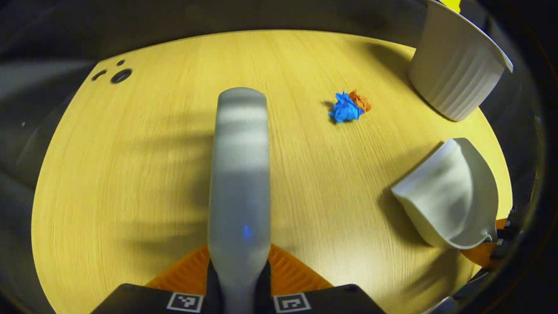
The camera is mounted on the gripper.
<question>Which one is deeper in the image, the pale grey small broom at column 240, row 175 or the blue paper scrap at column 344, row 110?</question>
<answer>the blue paper scrap</answer>
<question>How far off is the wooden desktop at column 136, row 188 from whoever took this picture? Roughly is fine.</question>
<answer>roughly 19 cm</answer>
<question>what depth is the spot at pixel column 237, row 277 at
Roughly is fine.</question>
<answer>roughly 9 cm</answer>
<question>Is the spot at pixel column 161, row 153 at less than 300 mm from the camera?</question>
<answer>yep</answer>
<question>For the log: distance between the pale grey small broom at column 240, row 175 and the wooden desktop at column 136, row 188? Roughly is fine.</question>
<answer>roughly 16 cm</answer>
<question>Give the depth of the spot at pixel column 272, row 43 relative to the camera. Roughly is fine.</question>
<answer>roughly 36 cm</answer>
